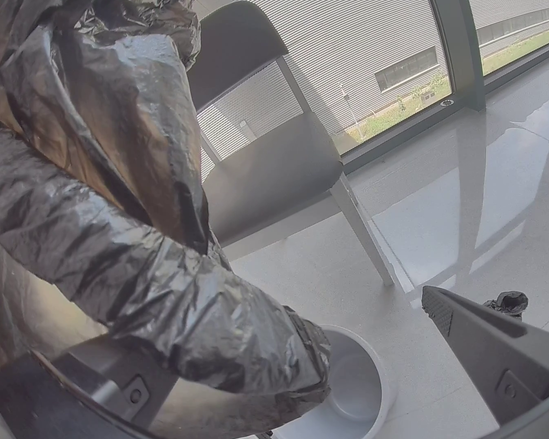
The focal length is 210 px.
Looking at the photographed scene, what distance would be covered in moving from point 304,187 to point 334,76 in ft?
2.357

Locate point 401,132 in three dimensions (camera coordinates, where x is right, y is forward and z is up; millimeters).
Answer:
(572, 792, 388)

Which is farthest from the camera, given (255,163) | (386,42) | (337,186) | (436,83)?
(436,83)

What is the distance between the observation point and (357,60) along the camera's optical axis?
0.679 meters

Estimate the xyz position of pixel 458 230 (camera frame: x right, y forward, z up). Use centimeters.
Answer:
(53.5, 47.8, -5.2)

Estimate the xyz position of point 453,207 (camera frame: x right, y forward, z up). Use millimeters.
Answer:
(565, 522, 19)

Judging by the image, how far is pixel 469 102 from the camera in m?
0.642

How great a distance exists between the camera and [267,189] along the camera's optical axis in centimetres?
34.4

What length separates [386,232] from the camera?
64.2 cm

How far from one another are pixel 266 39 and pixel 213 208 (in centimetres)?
44.1

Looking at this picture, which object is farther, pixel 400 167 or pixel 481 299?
pixel 400 167

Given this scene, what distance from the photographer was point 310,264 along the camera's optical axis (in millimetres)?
760

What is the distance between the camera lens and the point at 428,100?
761 millimetres

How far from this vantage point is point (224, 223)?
364 millimetres

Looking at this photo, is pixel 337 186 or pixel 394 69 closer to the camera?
pixel 337 186

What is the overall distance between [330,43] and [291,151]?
2.098ft

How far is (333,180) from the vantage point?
0.942 ft

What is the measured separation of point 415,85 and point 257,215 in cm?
99.5

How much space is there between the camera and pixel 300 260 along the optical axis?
801 mm

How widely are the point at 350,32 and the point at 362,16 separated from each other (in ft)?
0.297

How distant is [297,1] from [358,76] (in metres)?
0.405

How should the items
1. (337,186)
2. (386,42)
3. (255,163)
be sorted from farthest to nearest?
(386,42) > (255,163) > (337,186)

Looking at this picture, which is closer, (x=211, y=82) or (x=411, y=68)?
(x=211, y=82)
